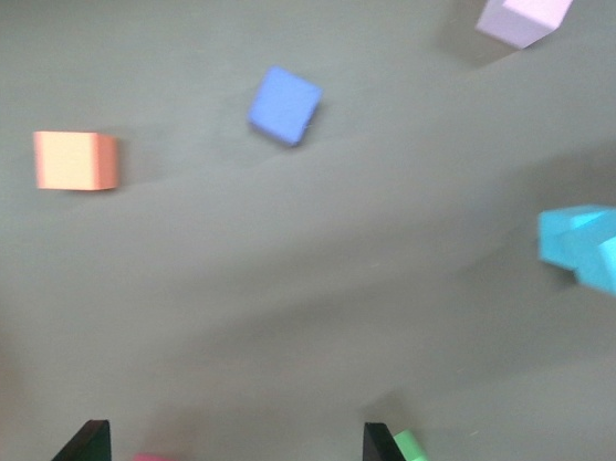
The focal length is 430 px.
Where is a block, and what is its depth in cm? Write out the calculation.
Position in the image: (285, 104)
Endpoints: (269, 135), (298, 77)
Size in pixels = √((298 - 269)² + (135 - 77)²) = 65 px
Real size ≈ 6.4 cm
Distance from the camera = focal length × real size / size in pixels = 430 × 6.4 / 65 = 42.3 cm
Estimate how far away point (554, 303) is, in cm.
54.5
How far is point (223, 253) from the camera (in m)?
0.534
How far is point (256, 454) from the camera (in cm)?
59.7
